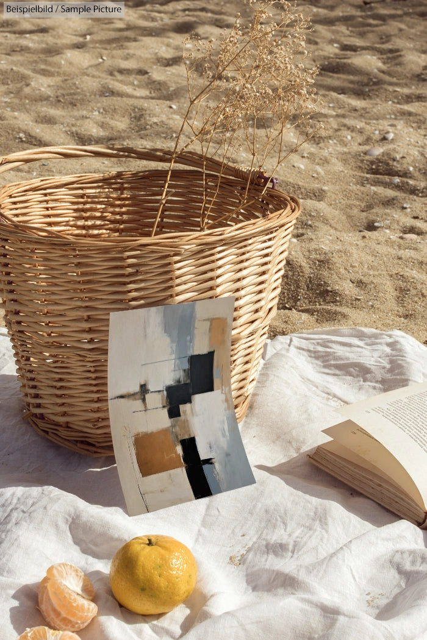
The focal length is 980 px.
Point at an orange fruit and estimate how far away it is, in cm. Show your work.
Location: (152, 574)
Edges: (111, 585), (195, 563)
Size in the image = √((195 - 111)² + (585 - 563)²) = 87 px
True size ≈ 6.3 cm
Depth = focal length × true size / size in the image = 980 × 6.3 / 87 = 71.0 cm
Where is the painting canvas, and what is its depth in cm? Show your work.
Location: (173, 405)
Edges: (169, 305), (177, 502)
Size in the image = √((177 - 169)² + (502 - 305)²) = 197 px
True size ≈ 16.9 cm
Depth = focal length × true size / size in the image = 980 × 16.9 / 197 = 84.1 cm
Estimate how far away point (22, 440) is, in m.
0.937
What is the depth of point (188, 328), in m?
0.836
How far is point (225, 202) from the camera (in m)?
1.041
